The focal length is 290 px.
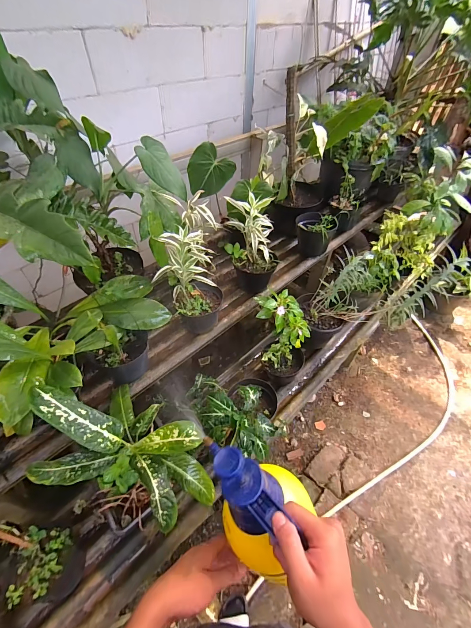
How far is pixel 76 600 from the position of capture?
2.595 ft

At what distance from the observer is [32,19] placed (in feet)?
3.29

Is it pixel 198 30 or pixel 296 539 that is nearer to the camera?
pixel 296 539

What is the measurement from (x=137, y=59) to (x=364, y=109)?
3.273 ft

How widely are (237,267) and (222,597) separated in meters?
1.29

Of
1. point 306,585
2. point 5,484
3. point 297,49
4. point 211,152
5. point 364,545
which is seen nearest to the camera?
point 306,585

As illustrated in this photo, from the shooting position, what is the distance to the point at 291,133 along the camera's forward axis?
4.142 feet

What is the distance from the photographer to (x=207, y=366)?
186.5 centimetres

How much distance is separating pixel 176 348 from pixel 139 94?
3.978ft

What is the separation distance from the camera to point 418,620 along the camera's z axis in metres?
1.09

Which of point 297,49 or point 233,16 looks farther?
point 297,49

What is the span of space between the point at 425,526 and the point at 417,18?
8.147ft

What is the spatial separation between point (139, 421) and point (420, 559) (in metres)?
1.32

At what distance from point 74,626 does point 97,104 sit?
1815mm

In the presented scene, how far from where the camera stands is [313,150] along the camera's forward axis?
136.5 centimetres

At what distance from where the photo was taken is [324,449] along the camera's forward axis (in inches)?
59.07

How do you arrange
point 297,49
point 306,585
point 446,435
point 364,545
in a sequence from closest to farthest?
point 306,585 → point 364,545 → point 446,435 → point 297,49

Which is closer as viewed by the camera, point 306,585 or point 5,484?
point 306,585

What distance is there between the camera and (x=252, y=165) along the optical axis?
4.912 ft

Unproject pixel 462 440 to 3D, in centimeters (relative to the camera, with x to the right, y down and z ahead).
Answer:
(120.8, 67.2, 153.4)

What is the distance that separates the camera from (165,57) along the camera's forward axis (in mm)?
1344

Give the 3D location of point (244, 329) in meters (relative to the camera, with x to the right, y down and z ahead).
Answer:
(0.061, 0.111, 2.040)

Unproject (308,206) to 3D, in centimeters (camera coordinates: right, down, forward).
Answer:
(36.6, -54.4, 145.0)
